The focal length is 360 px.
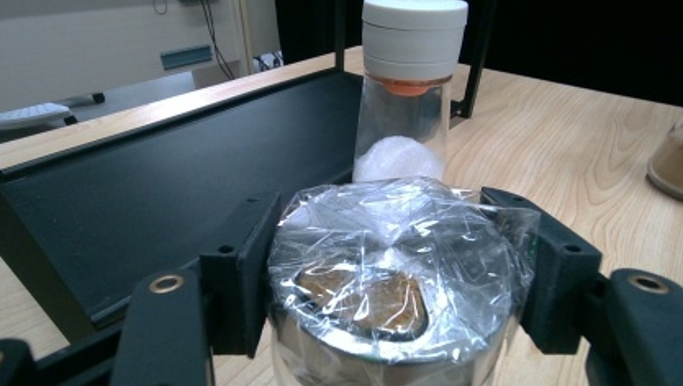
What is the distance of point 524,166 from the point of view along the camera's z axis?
0.373 metres

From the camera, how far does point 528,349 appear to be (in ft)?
0.683

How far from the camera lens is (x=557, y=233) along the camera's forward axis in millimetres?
77

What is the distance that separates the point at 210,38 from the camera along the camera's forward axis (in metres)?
1.699

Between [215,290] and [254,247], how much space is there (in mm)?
11

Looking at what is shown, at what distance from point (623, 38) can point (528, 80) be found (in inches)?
13.90

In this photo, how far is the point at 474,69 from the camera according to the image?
0.447 meters

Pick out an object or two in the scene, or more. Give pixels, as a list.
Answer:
- film [361,295]

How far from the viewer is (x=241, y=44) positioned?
1825 millimetres

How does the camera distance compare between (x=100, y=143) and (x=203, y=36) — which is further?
(x=203, y=36)

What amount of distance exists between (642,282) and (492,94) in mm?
538

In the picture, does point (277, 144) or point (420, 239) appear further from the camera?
point (277, 144)

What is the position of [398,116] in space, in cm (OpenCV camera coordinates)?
(4.1, -5.5, 25.8)

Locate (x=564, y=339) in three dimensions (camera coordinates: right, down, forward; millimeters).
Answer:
(48, 31, 75)

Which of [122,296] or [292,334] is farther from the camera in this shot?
[122,296]

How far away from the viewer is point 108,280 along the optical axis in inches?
9.47

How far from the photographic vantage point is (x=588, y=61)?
31.68 inches

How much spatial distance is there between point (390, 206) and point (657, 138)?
49.1 cm
